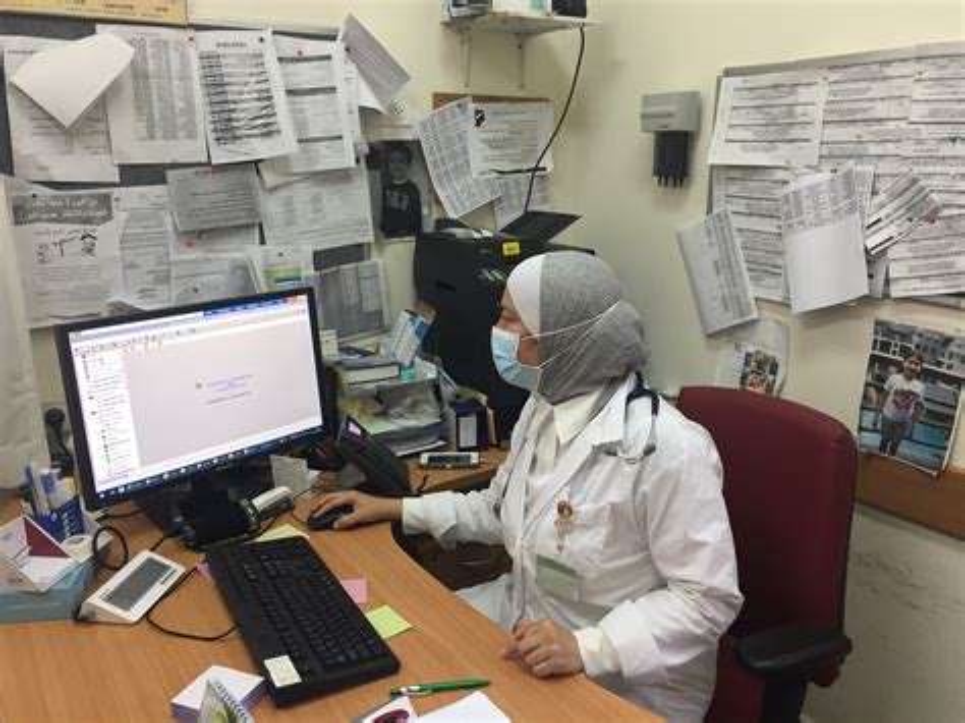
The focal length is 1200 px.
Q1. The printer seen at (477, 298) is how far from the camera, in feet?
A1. 8.9 ft or so.

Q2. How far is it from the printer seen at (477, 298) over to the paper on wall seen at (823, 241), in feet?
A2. Estimated: 2.5 ft.

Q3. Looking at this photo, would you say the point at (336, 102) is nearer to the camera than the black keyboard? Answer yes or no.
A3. No

